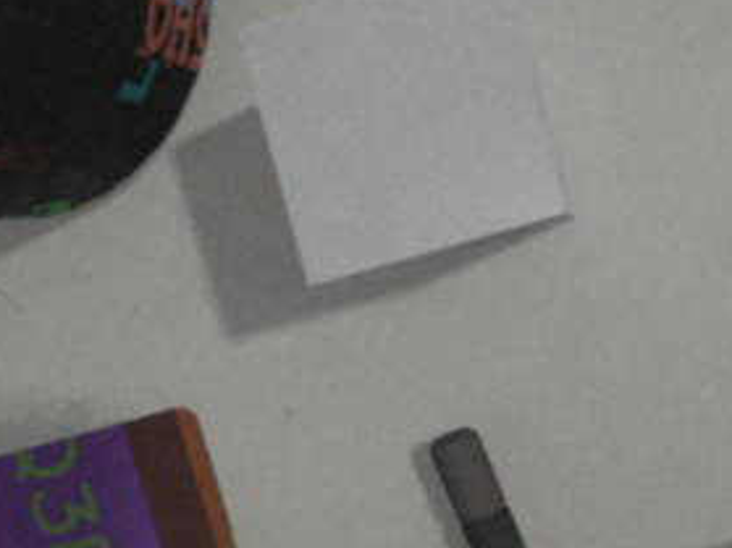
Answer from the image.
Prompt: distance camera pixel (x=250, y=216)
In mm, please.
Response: 144 millimetres

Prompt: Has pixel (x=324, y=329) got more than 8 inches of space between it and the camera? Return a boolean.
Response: false

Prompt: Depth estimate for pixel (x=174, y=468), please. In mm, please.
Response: 148 millimetres

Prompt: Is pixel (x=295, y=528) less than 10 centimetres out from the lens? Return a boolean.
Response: false

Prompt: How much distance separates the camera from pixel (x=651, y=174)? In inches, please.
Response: 5.1 inches

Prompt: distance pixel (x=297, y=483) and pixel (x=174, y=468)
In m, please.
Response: 0.020 metres

